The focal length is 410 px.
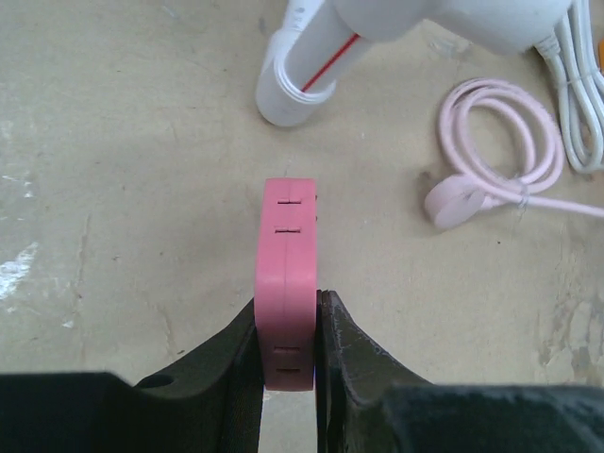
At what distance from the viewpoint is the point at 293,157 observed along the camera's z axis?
0.813ft

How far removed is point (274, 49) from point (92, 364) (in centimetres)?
18.6

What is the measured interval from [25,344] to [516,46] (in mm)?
233

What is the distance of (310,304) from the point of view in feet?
0.35

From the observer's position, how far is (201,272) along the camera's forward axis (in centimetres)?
22.2

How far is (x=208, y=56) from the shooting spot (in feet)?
0.77

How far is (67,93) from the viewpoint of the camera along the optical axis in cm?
20.6

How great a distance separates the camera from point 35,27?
0.20 m

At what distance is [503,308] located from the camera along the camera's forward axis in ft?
0.98

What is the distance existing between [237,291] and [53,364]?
0.09 m

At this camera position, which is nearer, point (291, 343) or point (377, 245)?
point (291, 343)

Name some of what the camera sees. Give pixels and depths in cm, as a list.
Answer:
- plug (455,202): 25.2 cm

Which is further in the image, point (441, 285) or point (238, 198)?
point (441, 285)

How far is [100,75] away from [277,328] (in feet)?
0.58

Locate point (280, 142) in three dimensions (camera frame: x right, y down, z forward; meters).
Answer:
(-0.013, -0.051, 0.245)

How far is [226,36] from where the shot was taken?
23.9 centimetres

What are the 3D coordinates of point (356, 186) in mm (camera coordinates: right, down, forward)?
(35, -26, 262)

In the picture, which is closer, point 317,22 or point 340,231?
point 317,22
